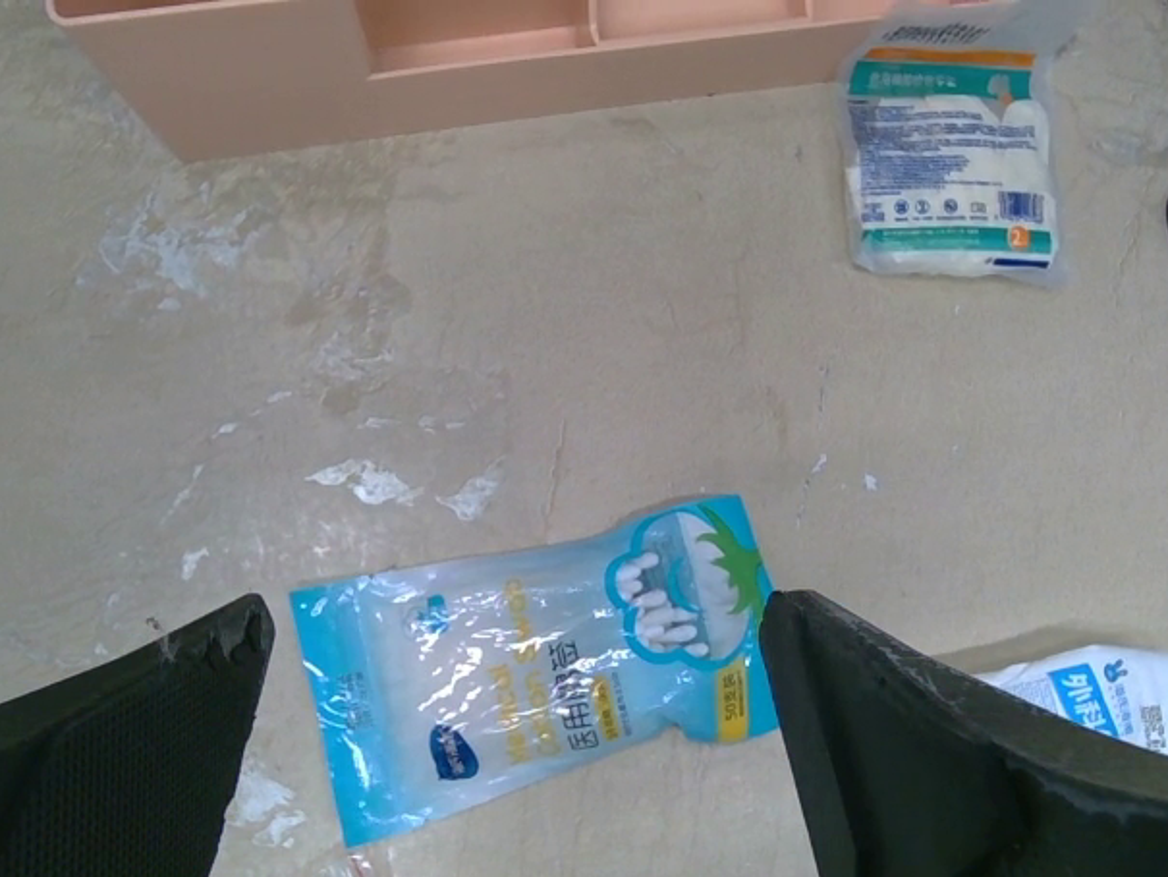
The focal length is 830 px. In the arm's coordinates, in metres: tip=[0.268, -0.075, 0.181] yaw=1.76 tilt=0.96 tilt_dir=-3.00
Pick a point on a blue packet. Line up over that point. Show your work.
Blue packet: at (504, 665)
Going straight down, the gripper lands at: (523, 593)
Offset right in the image ≈ -0.006 m
Offset up in the image ≈ -0.026 m
Image right, in the arm's axes = (cos(yaw), sin(yaw)) = (cos(1.76), sin(1.76)) = (-0.188, 0.982)
Image up, in the arm's axes = (-sin(yaw), cos(yaw)) = (-0.982, -0.188)
Move = offset right * image right + offset up * image up = -0.006 * (-0.188, 0.982) + (-0.026) * (-0.982, -0.188) = (0.027, -0.001) m
New position = tip + move = (0.268, -0.075) + (0.027, -0.001) = (0.295, -0.076) m
Distance to move = sqrt(0.027^2 + (-0.001)^2) = 0.027 m
Lined up before the move (within 0.02 m)? 0.027 >= 0.02, so no
